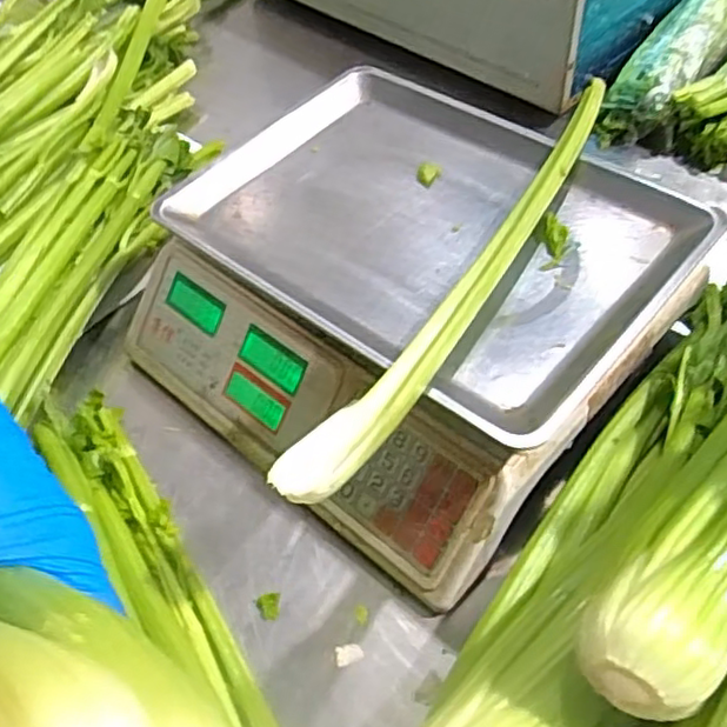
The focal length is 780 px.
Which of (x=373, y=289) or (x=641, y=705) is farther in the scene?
(x=373, y=289)

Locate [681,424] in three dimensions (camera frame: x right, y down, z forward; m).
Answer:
(0.199, 0.038, 0.486)

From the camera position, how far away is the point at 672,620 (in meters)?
0.330

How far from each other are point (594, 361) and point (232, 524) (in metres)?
0.271

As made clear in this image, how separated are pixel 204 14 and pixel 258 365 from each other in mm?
664

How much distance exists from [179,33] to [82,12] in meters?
0.108

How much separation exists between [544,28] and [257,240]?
0.365 meters

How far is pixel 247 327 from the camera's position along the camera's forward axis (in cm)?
56.0

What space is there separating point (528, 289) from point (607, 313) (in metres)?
0.055

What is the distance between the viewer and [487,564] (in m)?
0.489

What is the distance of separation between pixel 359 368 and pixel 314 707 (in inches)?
8.26

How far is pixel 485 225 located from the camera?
1.829ft

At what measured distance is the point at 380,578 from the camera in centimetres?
50.4

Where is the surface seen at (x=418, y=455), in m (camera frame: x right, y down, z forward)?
(0.034, 0.057, 0.482)

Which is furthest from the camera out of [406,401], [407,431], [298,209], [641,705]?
[298,209]

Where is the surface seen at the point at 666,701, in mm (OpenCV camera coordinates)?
(125, 139, 321)

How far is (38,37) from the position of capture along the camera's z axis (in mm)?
878

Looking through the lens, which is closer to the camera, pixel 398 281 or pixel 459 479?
pixel 459 479

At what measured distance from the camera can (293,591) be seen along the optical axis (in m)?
0.510

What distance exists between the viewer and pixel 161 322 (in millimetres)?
606

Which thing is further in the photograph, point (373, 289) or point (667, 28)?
point (667, 28)

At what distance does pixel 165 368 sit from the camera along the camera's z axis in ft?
1.990

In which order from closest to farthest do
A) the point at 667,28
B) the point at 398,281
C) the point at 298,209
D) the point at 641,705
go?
the point at 641,705 → the point at 398,281 → the point at 298,209 → the point at 667,28
